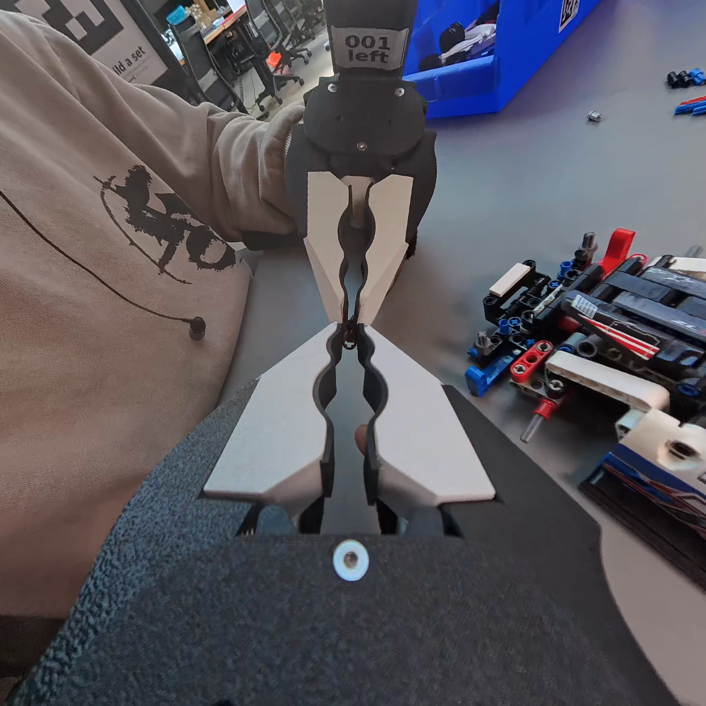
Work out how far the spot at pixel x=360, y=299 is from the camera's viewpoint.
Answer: 17 centimeters
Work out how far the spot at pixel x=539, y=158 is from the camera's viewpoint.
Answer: 25 centimeters
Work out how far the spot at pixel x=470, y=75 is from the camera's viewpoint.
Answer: 29 centimeters
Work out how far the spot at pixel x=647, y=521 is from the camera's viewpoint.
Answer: 11 centimeters
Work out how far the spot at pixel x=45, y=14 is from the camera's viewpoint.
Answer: 44 centimeters
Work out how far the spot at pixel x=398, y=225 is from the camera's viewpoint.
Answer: 17 centimeters
